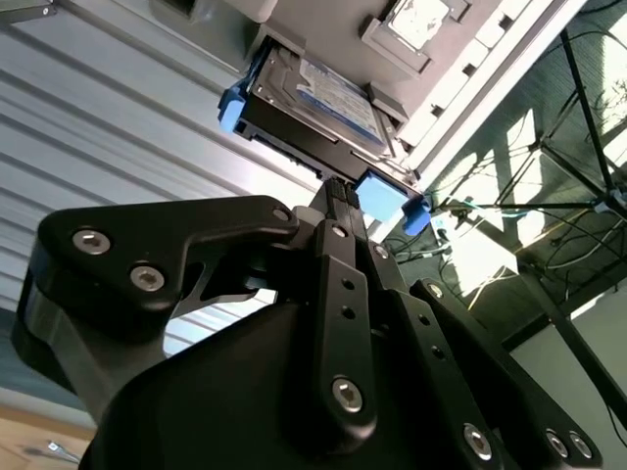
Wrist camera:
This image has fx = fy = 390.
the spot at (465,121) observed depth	33.9cm
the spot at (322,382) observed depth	6.4cm
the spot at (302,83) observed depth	22.4cm
